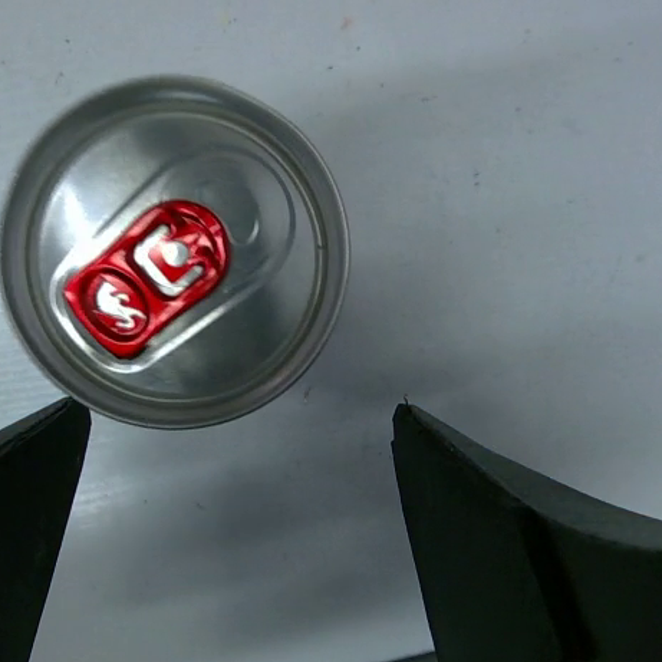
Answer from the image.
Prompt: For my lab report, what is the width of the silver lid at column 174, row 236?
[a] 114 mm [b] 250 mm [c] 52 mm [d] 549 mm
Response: c

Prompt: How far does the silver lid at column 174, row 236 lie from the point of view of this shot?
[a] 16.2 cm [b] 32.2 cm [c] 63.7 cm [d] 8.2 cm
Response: d

